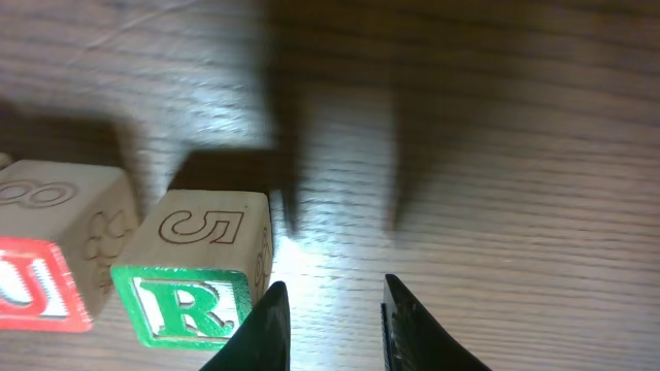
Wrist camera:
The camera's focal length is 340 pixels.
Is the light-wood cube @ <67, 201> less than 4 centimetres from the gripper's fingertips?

No

